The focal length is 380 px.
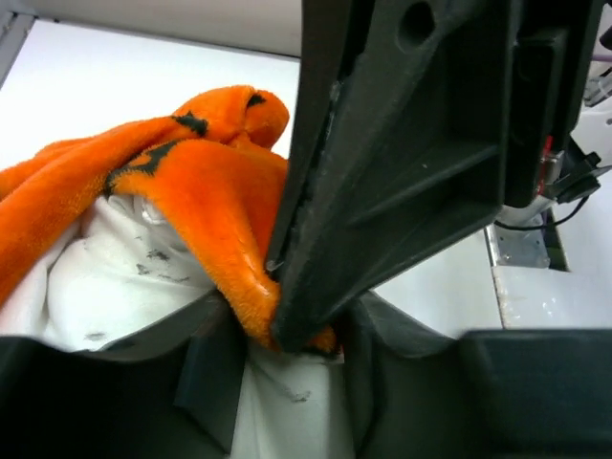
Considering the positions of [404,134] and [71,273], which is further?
[71,273]

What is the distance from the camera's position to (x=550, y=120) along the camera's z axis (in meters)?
0.09

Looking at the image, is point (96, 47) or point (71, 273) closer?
point (71, 273)

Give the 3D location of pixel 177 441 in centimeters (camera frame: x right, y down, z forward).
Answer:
(-2.5, 4.0, 7.0)

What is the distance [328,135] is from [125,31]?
28.74 inches

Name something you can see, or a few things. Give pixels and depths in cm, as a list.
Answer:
- orange hem (251, 306): 9.9 cm

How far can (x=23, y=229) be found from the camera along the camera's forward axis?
0.12m

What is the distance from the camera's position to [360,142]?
79mm

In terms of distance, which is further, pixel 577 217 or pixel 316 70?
pixel 577 217

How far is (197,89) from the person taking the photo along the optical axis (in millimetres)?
567

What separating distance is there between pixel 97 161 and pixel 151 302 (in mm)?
51

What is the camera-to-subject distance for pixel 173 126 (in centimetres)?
13.5

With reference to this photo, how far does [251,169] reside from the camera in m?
0.13

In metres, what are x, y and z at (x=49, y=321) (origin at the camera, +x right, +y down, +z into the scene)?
(-0.084, 0.030, 0.121)

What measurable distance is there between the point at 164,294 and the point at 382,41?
0.10 metres

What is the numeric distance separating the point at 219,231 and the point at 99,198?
0.05 metres

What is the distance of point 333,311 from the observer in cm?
9.4

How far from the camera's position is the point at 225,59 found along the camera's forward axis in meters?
0.61
